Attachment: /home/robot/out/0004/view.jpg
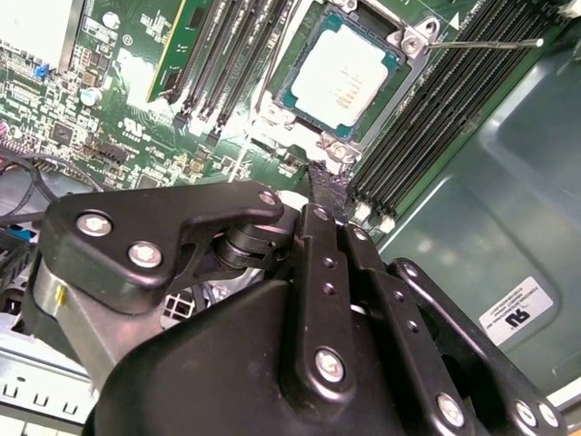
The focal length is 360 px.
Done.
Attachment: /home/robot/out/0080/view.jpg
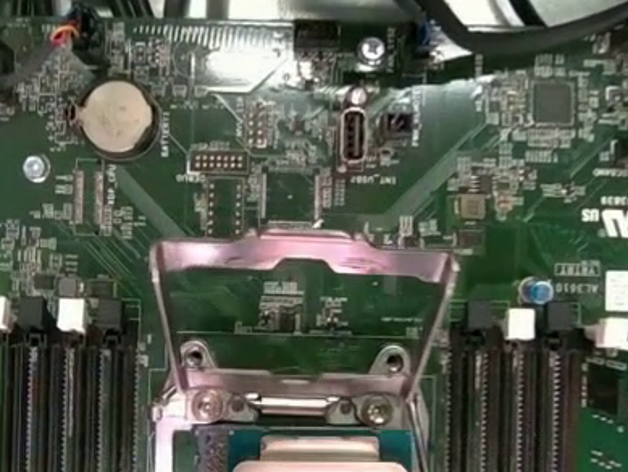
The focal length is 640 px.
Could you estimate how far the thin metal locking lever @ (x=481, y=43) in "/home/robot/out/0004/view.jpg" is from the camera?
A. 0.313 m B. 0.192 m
B. 0.192 m
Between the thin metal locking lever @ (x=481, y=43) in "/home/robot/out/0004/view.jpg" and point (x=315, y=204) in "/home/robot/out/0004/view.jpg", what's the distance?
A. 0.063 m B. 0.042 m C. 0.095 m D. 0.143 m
D. 0.143 m
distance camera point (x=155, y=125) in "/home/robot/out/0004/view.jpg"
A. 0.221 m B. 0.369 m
A. 0.221 m
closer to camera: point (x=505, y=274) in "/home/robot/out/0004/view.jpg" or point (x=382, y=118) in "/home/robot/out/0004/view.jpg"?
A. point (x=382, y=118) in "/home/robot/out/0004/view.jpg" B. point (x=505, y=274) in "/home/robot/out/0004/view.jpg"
B. point (x=505, y=274) in "/home/robot/out/0004/view.jpg"
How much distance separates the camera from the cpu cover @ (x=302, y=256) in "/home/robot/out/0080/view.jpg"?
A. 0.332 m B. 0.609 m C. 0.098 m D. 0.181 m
D. 0.181 m
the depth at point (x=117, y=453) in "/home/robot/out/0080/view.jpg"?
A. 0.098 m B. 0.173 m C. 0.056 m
B. 0.173 m
